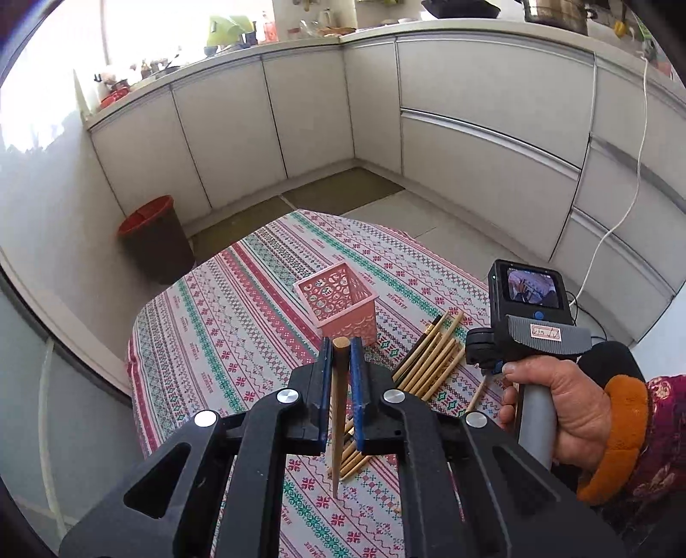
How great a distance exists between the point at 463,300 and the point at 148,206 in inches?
46.35

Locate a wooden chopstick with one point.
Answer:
(338, 411)

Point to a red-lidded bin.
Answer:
(154, 235)

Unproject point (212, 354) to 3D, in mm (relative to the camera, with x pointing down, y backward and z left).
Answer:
(118, -379, 209)

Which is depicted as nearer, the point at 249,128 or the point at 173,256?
the point at 173,256

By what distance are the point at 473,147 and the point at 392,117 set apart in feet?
1.35

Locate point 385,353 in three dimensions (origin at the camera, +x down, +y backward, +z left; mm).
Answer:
(99, -352, -59)

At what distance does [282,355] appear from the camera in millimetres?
370

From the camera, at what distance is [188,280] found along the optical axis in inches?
19.84

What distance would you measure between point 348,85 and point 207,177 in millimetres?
816

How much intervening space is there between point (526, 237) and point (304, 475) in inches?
34.22

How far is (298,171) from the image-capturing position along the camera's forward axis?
4.130 ft

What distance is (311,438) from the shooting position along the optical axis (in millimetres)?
64

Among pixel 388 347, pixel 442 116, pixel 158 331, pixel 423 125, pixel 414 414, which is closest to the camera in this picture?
pixel 414 414

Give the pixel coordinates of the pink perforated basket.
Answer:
(338, 306)

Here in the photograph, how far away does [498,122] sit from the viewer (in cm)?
58.0

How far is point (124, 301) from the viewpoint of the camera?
0.64m

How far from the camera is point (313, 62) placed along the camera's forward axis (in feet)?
2.98

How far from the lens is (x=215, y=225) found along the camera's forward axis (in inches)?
46.75

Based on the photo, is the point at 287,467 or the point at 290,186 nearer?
the point at 287,467
